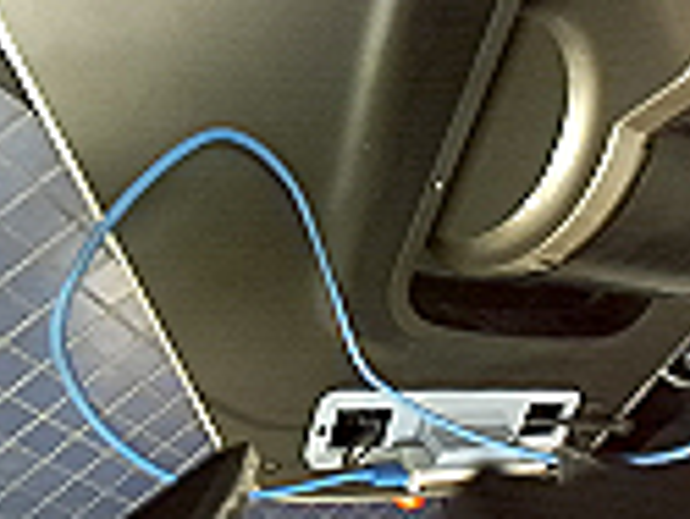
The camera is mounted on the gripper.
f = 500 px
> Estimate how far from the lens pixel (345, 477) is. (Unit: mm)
284 mm or so.
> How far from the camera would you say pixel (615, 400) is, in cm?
It's about 41 cm away.
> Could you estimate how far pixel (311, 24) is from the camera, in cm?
Around 22 cm.
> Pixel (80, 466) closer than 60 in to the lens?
yep
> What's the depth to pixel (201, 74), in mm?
Close to 205 mm.
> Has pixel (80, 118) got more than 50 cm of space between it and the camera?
nope
